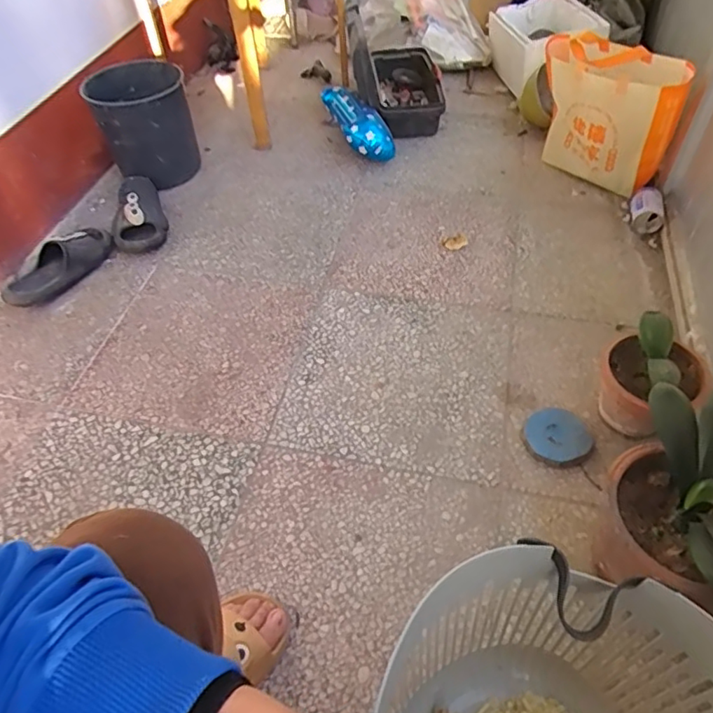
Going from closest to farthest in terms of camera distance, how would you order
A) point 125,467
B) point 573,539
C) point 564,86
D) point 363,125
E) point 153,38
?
point 573,539, point 125,467, point 564,86, point 363,125, point 153,38

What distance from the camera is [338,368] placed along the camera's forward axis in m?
1.088

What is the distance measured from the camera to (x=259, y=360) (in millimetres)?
1099

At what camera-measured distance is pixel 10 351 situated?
3.697 feet

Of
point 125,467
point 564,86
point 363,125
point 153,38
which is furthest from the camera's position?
point 153,38

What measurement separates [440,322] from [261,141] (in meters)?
0.879

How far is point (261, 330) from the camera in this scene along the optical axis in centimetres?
114.2

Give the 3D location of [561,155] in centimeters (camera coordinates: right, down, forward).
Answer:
(54.5, -53.5, 146.3)

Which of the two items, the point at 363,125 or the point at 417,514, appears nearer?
the point at 417,514

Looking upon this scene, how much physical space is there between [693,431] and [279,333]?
74.8 centimetres

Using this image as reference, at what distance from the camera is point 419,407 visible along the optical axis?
3.248 feet

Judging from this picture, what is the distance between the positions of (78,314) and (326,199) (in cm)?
67.4

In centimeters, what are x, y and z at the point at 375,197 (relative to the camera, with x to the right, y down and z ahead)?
(4.9, -42.4, 146.4)

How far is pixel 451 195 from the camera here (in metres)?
1.453

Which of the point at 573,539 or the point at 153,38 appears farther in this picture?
the point at 153,38

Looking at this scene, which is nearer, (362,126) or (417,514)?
(417,514)

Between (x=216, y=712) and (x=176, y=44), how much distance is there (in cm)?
218.0

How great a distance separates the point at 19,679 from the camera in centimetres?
23.7

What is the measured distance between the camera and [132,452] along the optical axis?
37.98 inches

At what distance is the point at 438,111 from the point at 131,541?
1.554 metres

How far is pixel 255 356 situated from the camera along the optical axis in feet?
3.628

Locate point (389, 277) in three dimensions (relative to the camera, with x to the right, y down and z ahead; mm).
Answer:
(73, -177, 1235)

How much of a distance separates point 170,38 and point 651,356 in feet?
6.107
